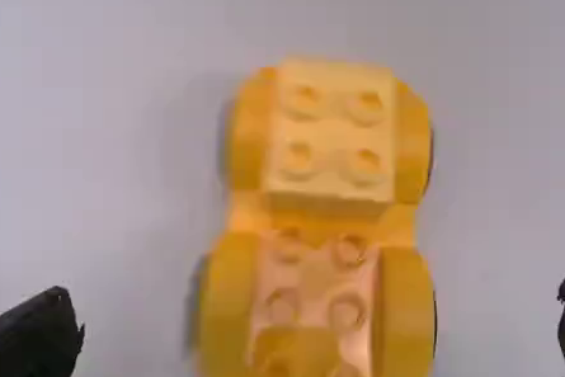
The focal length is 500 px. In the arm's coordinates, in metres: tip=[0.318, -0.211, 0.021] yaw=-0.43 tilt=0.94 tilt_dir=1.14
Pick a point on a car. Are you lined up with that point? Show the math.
Car: at (410, 325)
Where the gripper would land if it went straight down: (318, 330)
Error right in the image ≈ 0.022 m
Error up in the image ≈ 0.001 m
Image right, in the arm's axes = (cos(yaw), sin(yaw)) = (cos(-0.43), sin(-0.43)) = (0.909, -0.417)
Image up, in the arm's axes = (-sin(yaw), cos(yaw)) = (0.417, 0.909)
Move = error right × image right + error up × image up = 0.022 × (0.909, -0.417) + 0.001 × (0.417, 0.909) = (0.020, -0.008) m
Goal = tip + move = (0.318, -0.211) + (0.020, -0.008) = (0.338, -0.219) m
Distance to move = √(0.020² + (-0.008)²) = 0.022 m
Lined up (within 0.02 m)? 0.022 ≥ 0.02, so no
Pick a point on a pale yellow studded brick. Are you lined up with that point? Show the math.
Pale yellow studded brick: at (330, 130)
Where the gripper would land if it went straight down: (318, 330)
Error right in the image ≈ 0.003 m
Error up in the image ≈ 0.048 m
Image right, in the arm's axes = (cos(yaw), sin(yaw)) = (cos(-0.43), sin(-0.43)) = (0.909, -0.417)
Image up, in the arm's axes = (-sin(yaw), cos(yaw)) = (0.417, 0.909)
Move = error right × image right + error up × image up = 0.003 × (0.909, -0.417) + 0.048 × (0.417, 0.909) = (0.023, 0.042) m
Goal = tip + move = (0.318, -0.211) + (0.023, 0.042) = (0.341, -0.169) m
Distance to move = √(0.023² + 0.042²) = 0.048 m
Lined up (within 0.02 m)? 0.048 ≥ 0.02, so no
